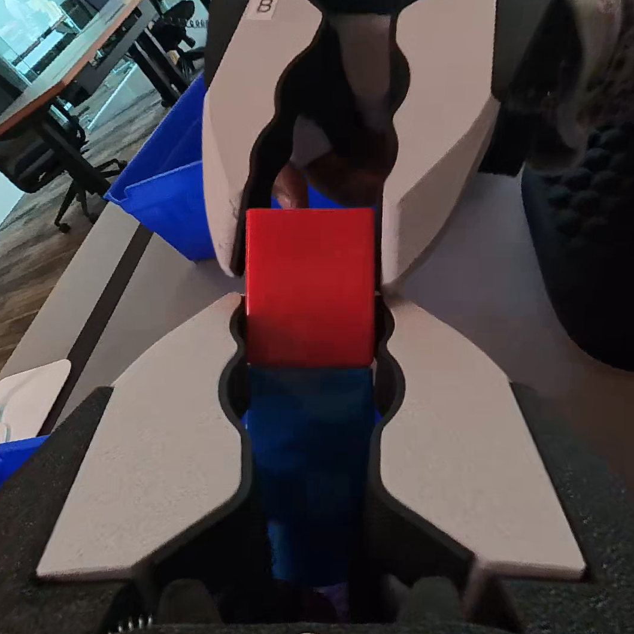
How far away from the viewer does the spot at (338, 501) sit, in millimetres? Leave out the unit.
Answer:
117
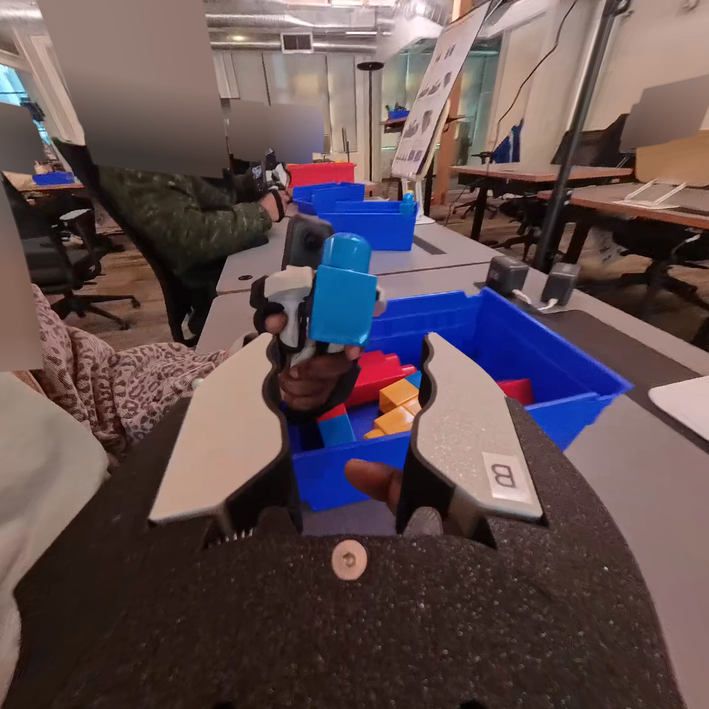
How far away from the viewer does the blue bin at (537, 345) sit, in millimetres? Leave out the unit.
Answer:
329
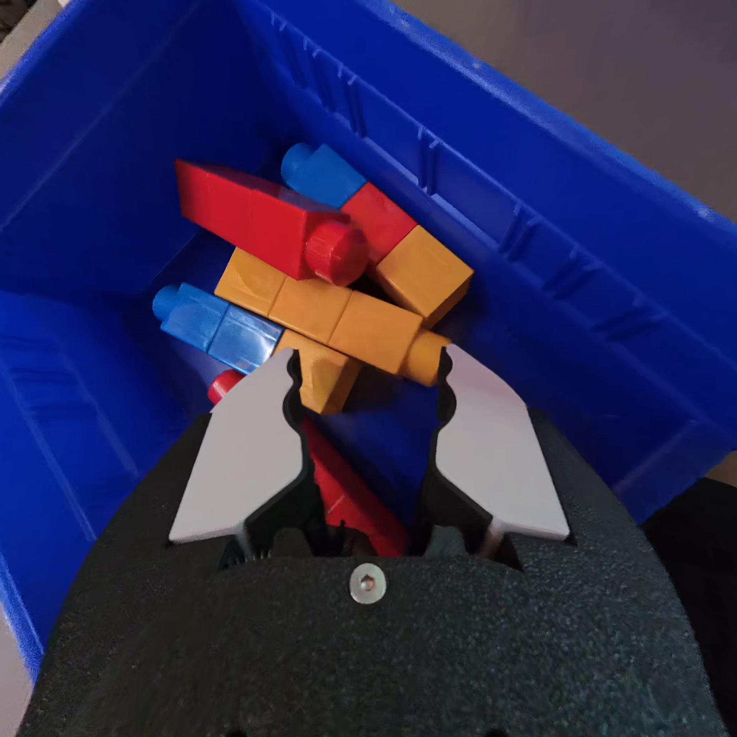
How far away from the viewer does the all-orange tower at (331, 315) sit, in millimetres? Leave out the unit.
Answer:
157
